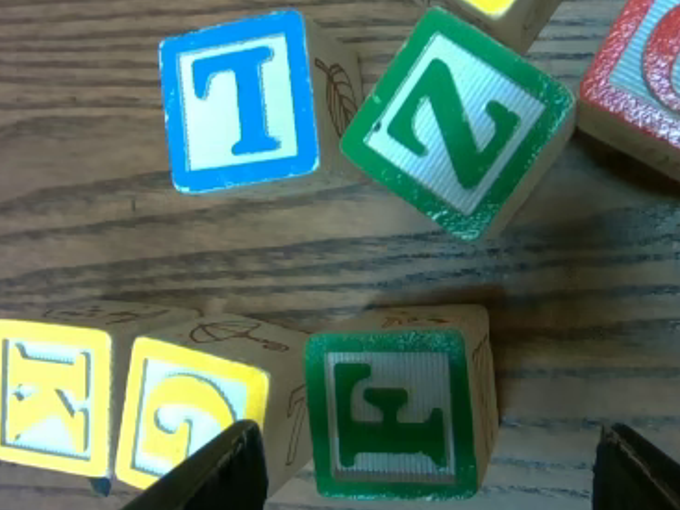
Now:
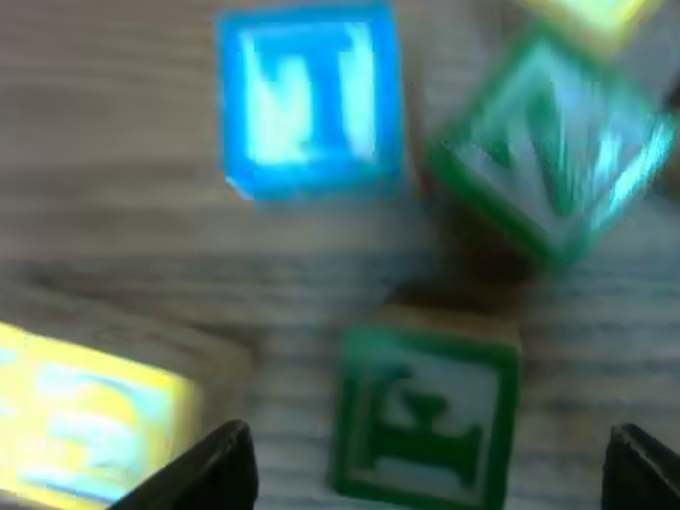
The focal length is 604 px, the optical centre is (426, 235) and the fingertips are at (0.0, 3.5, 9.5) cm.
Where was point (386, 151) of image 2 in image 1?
[308, 150]
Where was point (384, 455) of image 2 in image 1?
[360, 450]
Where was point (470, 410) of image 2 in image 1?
[429, 397]
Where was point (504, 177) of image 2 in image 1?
[416, 164]
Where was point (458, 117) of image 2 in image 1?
[371, 111]
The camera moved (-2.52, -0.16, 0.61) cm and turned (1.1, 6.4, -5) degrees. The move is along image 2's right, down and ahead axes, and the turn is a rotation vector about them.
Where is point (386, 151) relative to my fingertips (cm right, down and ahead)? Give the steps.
Match in image 1: (308, 150)
Lens distortion: small
Corrected for the turn = (308, 150) rotated by (-1.1, -6.4, 5) degrees = (244, 146)
Disparity in x = 244 - 386 = -142 px
Pixels from centre = 244 - 426 = -182 px
Depth = (focal length × move right - pixels from centre × move ahead) / disparity = (604 × (-2.52) - (-182) × 0.61) / (-142) = (-1522.08 - (-111.02)) / (-142) = -1411.06 / (-142) = 9.9 cm
Right of the camera = (x - centre x) × depth / focal length = (386 - 426) × 9.9 / 604 = -0.7 cm
Down from the camera = (y - centre y) × depth / focal length = (151 - 235) × 9.9 / 604 = -1.4 cm
From the fingertips = (right, down, depth) - fingertips = (-0.7, -1.4, 9.9) - (0.0, 3.5, 9.5) = (-0.7, -4.9, 0.4) cm
Between the fingers? no
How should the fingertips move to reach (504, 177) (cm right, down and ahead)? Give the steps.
Match in image 1: (416, 164)
Lens distortion: small
Corrected for the turn = (416, 164) rotated by (-1.1, -6.4, 5) degrees = (354, 172)
Disparity in x = 354 - 504 = -150 px
Pixels from centre = 354 - 426 = -72 px
Depth = (focal length × move right - pixels from centre × move ahead) / disparity = (604 × (-2.52) - (-72) × 0.61) / (-150) = (-1522.08 - (-43.92)) / (-150) = -1478.16 / (-150) = 9.9 cm
Right of the camera = (x - centre x) × depth / focal length = (504 - 426) × 9.9 / 604 = 1.3 cm
Down from the camera = (y - centre y) × depth / focal length = (177 - 235) × 9.9 / 604 = -1.0 cm
From the fingertips = (right, down, depth) - fingertips = (1.3, -1.0, 9.9) - (0.0, 3.5, 9.5) = (1.3, -4.5, 0.4) cm
Between the fingers? no
